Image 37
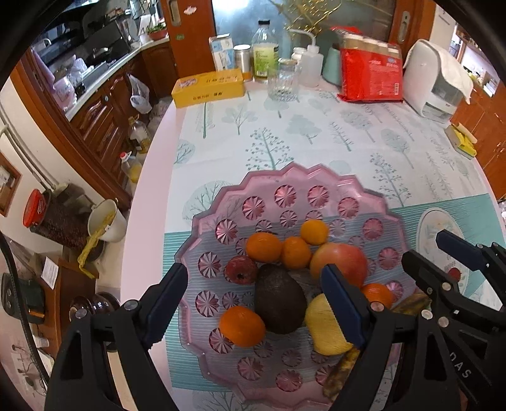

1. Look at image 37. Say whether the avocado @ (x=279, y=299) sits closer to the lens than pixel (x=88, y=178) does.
yes
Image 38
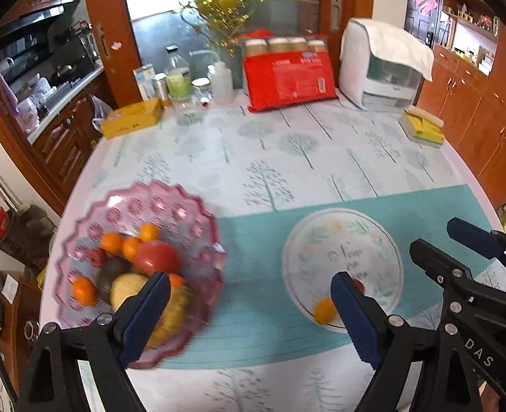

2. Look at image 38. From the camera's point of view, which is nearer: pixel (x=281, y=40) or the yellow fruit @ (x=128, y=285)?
yellow fruit @ (x=128, y=285)
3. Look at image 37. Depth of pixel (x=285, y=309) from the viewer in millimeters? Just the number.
171
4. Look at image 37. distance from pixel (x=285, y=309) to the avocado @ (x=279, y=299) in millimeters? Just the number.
11
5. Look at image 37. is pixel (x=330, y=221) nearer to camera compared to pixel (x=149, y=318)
no
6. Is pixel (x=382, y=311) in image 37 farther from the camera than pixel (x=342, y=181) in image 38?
no
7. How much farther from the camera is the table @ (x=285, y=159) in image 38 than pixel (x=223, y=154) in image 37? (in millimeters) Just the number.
109
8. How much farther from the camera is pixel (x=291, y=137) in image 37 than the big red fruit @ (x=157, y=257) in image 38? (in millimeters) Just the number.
96
